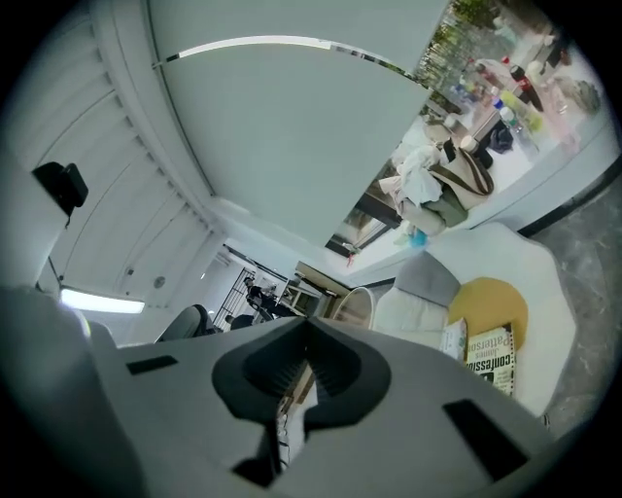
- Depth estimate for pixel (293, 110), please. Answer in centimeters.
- It's roughly 60.6 cm from the lens.
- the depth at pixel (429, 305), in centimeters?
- The depth is 57.7 cm.
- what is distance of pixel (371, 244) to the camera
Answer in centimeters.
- Somewhere near 139.8 cm.
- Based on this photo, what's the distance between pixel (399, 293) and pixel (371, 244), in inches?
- About 30.2 in apart.
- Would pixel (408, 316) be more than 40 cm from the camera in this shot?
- yes
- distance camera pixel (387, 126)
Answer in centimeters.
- About 50.1 cm from the camera.
